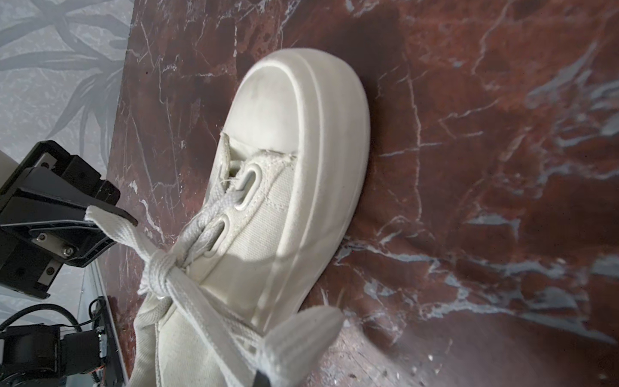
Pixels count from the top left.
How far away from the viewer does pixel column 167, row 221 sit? Depth: 33.7 centimeters.
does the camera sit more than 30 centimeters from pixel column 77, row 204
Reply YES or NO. NO.
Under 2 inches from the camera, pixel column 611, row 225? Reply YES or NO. NO.
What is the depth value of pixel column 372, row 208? It's 15.6 centimeters away.
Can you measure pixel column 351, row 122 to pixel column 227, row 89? It's about 16.8 centimeters.
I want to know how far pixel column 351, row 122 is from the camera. Approximately 14.3 centimeters.
